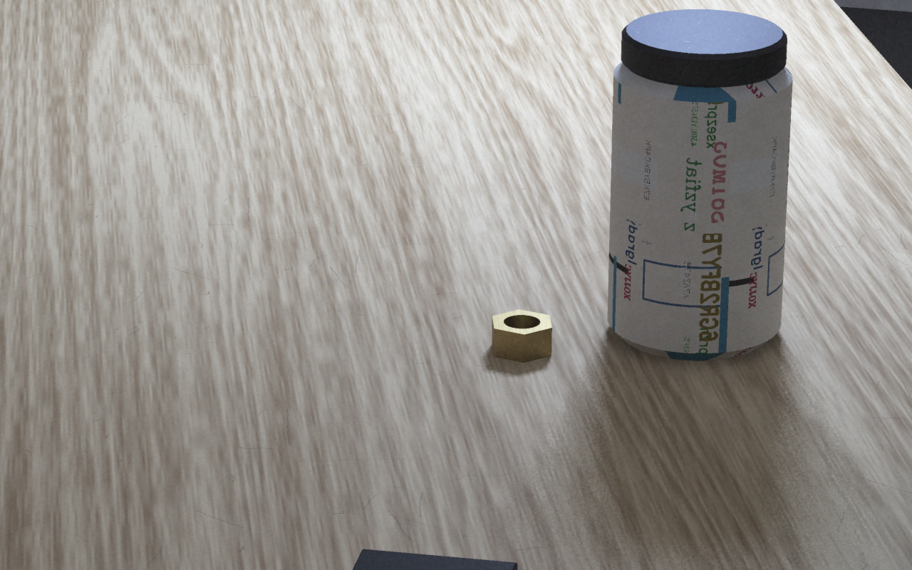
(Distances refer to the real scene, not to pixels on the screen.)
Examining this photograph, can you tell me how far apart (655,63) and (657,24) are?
0.125 feet

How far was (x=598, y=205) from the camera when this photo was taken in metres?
1.519

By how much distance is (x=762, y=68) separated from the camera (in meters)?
1.288

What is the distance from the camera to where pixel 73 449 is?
4.072 feet

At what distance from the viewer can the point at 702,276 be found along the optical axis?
1.311 metres

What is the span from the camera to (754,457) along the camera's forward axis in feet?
4.057

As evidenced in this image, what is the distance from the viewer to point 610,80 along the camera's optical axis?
171.4 centimetres

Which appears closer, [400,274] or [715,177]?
[715,177]

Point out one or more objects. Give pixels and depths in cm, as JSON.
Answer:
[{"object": "nut", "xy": [521, 335], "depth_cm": 132.4}]

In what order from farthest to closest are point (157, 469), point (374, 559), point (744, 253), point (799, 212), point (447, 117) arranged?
point (447, 117)
point (799, 212)
point (744, 253)
point (157, 469)
point (374, 559)

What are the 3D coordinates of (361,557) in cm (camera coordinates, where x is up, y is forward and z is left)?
(-9.2, 102.0, 3.2)

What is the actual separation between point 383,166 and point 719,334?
1.006 ft

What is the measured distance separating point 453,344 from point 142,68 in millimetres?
450

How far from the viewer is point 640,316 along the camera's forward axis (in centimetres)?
132.8

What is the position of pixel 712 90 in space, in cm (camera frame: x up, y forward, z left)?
(8.3, 128.4, -11.0)

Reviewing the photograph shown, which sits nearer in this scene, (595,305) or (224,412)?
(224,412)

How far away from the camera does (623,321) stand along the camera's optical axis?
52.67 inches
